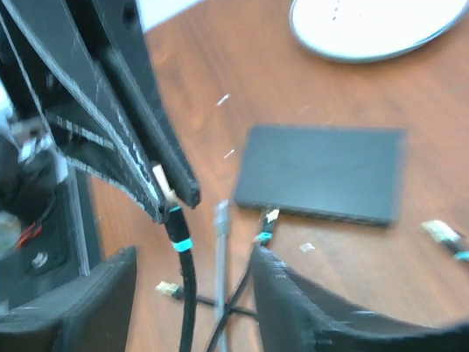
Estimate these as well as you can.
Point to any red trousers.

Not found

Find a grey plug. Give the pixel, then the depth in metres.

[220, 215], 0.400 m

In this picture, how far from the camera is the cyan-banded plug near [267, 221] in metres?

0.360 m

